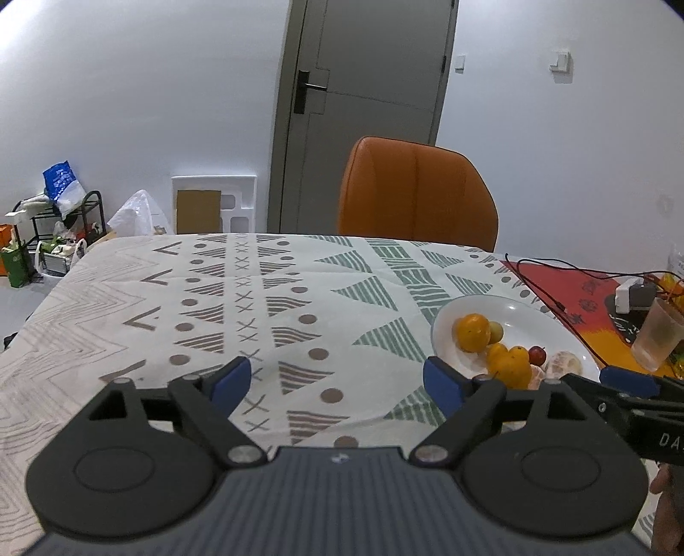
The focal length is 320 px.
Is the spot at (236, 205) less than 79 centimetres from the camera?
No.
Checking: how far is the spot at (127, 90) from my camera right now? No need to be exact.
115 centimetres.
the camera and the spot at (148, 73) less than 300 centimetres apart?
Yes.
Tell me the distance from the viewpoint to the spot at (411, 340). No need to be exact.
33 centimetres.
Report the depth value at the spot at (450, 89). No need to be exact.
144 centimetres.
